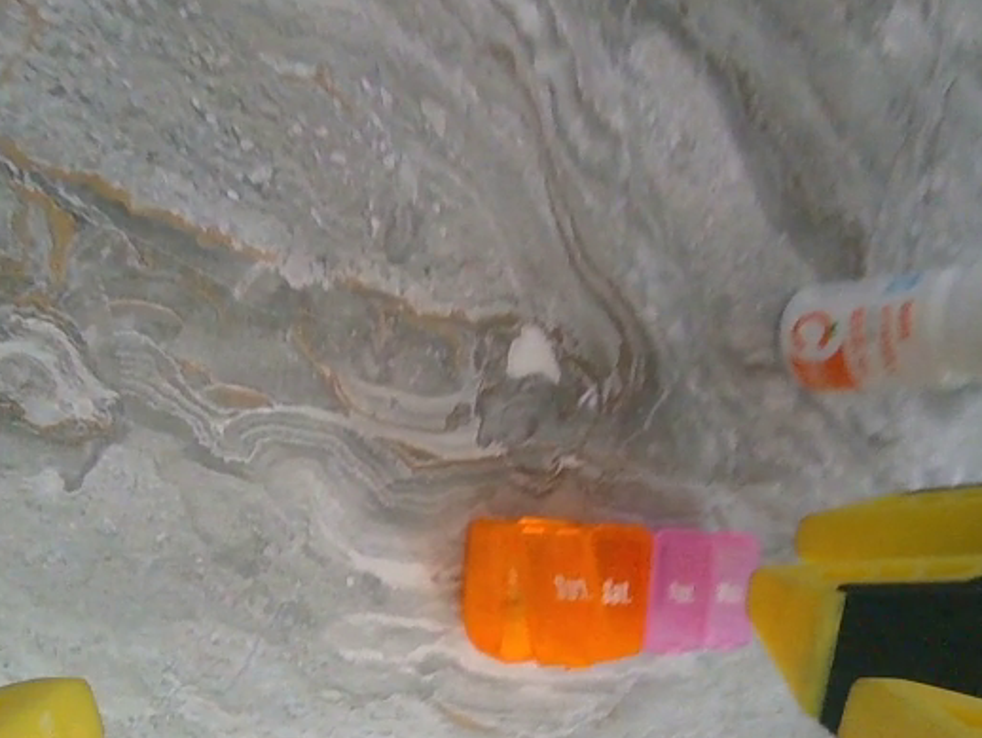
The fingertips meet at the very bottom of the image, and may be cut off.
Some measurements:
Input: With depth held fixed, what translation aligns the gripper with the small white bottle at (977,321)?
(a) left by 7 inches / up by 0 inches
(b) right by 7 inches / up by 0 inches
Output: (b)
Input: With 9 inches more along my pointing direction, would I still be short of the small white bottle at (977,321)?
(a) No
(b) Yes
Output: (a)
